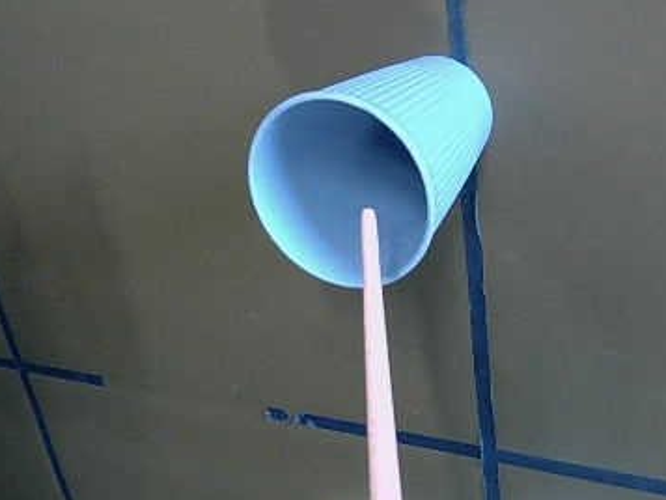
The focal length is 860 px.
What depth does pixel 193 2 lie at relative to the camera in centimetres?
46.6

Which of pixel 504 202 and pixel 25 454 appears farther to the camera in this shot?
pixel 25 454

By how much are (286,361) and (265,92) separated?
17.5cm

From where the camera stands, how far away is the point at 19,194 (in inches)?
23.62

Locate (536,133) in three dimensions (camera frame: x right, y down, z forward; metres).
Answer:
(0.094, -0.054, 0.407)

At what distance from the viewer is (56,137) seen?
0.56 meters

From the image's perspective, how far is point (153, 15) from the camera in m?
0.48

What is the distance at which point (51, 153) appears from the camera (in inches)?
22.33

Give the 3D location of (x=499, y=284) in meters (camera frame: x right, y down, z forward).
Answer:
(0.086, 0.018, 0.450)

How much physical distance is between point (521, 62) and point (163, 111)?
215 mm

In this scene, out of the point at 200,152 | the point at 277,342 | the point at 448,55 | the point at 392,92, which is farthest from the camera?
the point at 277,342

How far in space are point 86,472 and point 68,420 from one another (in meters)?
0.05

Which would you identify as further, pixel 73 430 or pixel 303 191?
pixel 73 430

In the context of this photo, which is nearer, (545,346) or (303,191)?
(303,191)

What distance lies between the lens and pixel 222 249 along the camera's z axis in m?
0.53

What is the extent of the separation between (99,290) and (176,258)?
0.08 meters

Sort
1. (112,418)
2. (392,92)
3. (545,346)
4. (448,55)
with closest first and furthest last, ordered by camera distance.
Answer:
(392,92) < (448,55) < (545,346) < (112,418)

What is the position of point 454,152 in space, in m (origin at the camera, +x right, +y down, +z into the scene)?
(0.049, -0.039, 0.350)

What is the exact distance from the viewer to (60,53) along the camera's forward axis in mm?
525

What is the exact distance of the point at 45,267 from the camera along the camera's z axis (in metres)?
0.62

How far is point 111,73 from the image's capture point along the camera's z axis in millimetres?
514

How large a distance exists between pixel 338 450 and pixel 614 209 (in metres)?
0.25

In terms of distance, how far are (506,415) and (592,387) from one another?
5.5cm
